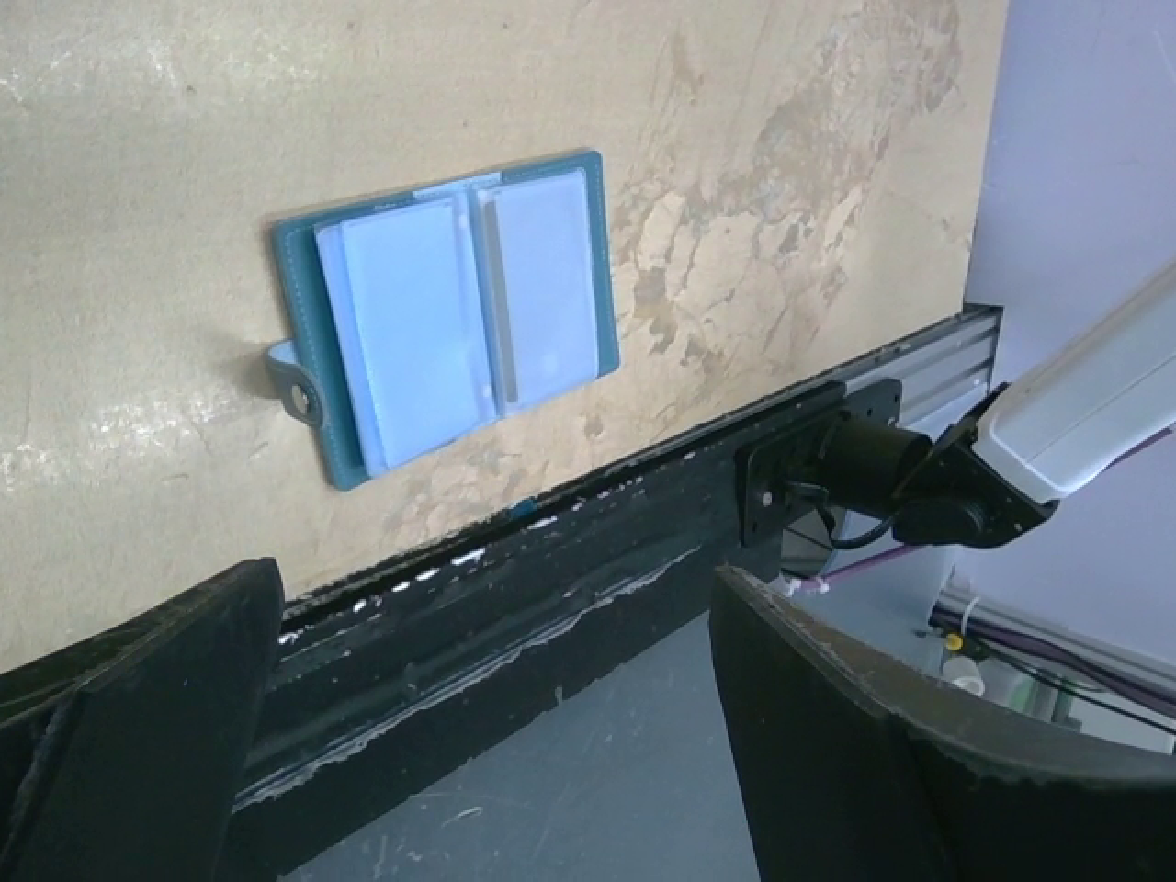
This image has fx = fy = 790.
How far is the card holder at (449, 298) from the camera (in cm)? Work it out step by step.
True size ~ 9.8 cm
Edges: (418, 191), (473, 429)
Size in pixels = sqrt((473 - 418)**2 + (429 - 191)**2) = 244 px
Distance from the camera = focal length * true size / size in pixels = 790 * 9.8 / 244 = 31.7 cm
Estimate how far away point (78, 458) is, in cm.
24.7
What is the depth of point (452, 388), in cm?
32.4
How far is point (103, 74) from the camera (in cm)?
22.5
